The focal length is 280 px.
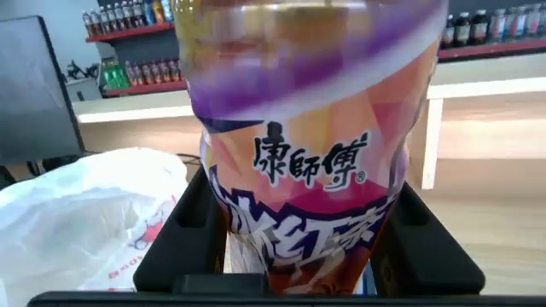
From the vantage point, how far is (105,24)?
195.8cm

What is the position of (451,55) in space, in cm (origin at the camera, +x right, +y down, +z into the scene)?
(96.4, -52.4, 146.7)

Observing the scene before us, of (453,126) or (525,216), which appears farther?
(453,126)

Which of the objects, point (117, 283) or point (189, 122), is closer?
point (117, 283)

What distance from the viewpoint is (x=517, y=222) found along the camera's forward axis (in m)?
0.373

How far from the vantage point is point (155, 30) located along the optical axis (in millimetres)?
1897

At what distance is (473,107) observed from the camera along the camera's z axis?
0.474 metres

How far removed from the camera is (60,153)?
2.048ft

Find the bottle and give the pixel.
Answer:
(316, 145)

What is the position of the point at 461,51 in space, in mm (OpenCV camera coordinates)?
(1015, -545, 1461)

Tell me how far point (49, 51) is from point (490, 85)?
78.6 centimetres

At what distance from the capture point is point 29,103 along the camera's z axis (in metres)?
0.600

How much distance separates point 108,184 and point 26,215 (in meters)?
0.110

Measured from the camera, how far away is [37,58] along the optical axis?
0.576 metres

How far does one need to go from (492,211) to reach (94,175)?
23.85 inches

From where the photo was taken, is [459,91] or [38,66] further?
[38,66]

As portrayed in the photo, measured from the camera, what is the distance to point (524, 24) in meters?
1.353

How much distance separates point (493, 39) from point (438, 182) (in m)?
1.432
